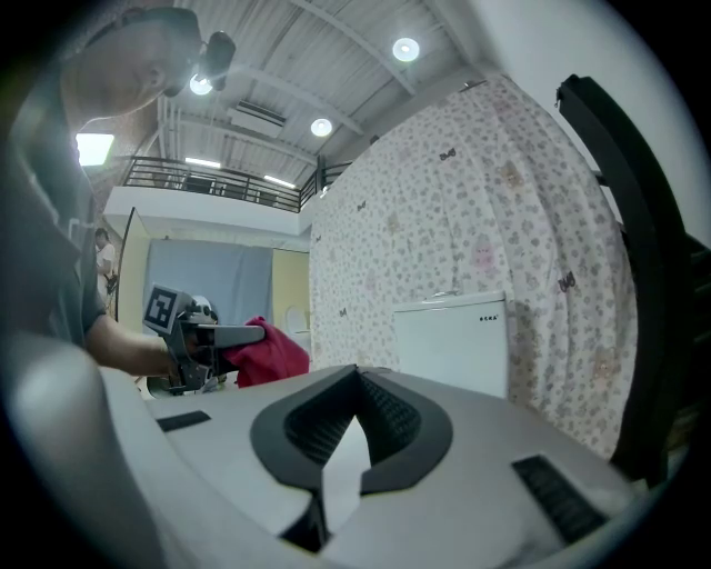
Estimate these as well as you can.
the point at 482,169 depth from viewpoint (cm):
54
deeper of the point at 481,161 and the point at 310,161:
point at 310,161
lens-to-point at 513,257 distance (cm):
48
